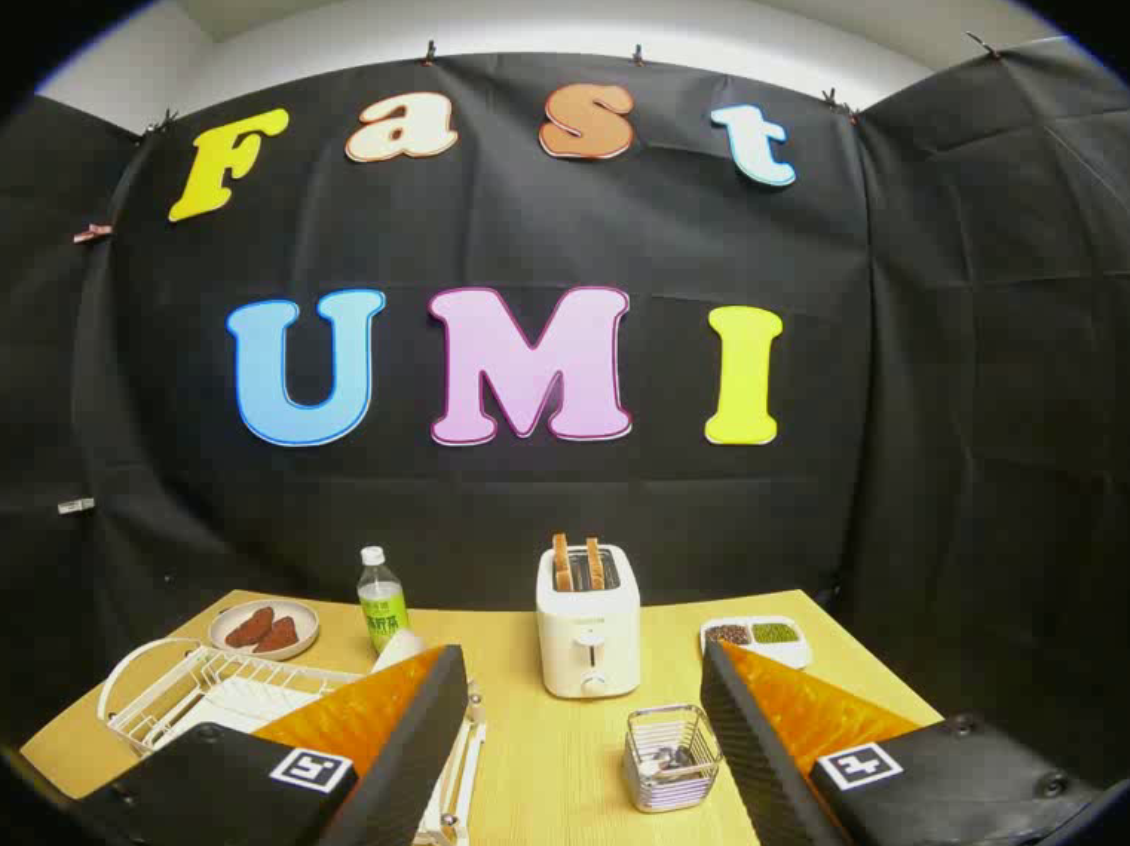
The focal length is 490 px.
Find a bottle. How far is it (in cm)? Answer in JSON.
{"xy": [382, 598], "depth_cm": 55.3}
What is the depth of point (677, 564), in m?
0.940
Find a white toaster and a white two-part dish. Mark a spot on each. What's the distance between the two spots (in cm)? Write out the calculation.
White toaster: at (588, 624), depth: about 51.4 cm
White two-part dish: at (756, 637), depth: about 65.2 cm
Difference in the image plane: about 26.7 cm
Depth difference = 65.2 - 51.4 = 13.8 cm
Distance = sqrt(difference in the image plane^2 + depth difference^2) = sqrt(26.7^2 + 13.8^2) = 30.1 cm
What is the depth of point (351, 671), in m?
0.560
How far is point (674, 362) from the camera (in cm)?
88.6
